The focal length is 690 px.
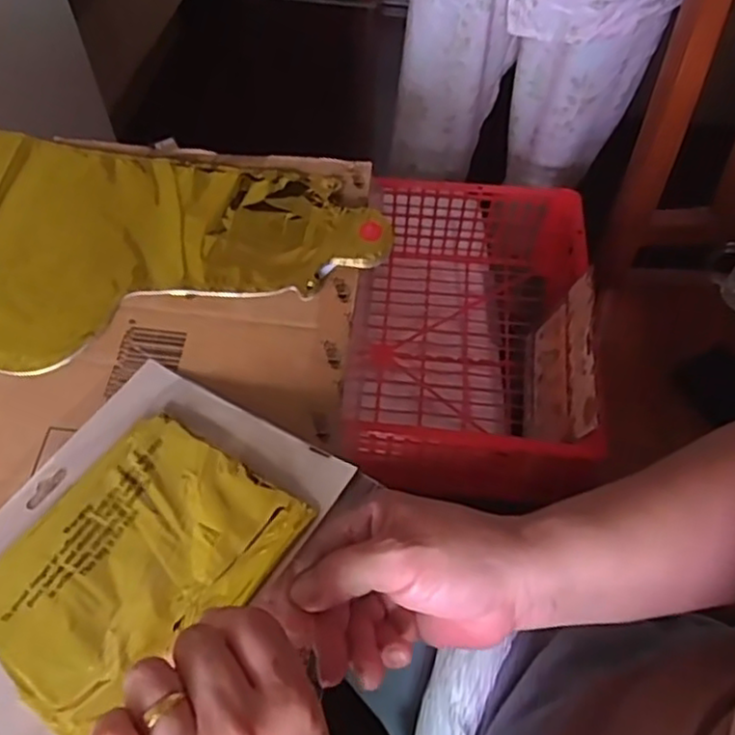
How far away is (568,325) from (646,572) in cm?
50.4

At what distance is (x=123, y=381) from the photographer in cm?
42.8

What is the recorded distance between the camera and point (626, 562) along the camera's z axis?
0.339 metres

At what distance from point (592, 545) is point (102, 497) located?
25.2 centimetres

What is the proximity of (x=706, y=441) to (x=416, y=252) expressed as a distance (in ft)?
2.153

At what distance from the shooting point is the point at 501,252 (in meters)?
1.012

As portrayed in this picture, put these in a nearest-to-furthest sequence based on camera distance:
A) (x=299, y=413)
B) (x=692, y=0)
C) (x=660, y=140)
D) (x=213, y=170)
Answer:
1. (x=299, y=413)
2. (x=213, y=170)
3. (x=692, y=0)
4. (x=660, y=140)

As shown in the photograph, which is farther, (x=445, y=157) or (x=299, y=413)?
(x=445, y=157)

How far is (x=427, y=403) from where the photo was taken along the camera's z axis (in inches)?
35.05

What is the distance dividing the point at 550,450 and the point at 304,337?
35.3cm

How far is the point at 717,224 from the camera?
2.908 feet

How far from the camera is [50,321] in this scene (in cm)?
44.4

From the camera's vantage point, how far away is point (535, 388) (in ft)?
2.897

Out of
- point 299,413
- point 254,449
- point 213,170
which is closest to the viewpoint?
point 254,449

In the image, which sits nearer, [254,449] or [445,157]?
[254,449]

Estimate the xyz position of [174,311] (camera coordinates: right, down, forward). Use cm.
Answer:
(-13.0, -3.9, 45.6)

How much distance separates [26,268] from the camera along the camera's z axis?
0.462 meters

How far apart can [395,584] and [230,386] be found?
17.3 centimetres

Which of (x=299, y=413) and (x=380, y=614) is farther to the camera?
(x=299, y=413)

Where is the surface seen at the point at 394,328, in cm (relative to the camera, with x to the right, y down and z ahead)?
(3.5, -5.6, 95.0)

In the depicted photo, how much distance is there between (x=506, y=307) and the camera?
3.184 ft

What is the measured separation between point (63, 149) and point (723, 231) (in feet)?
2.548

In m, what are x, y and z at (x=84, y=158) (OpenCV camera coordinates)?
(-0.220, -0.163, 0.520)
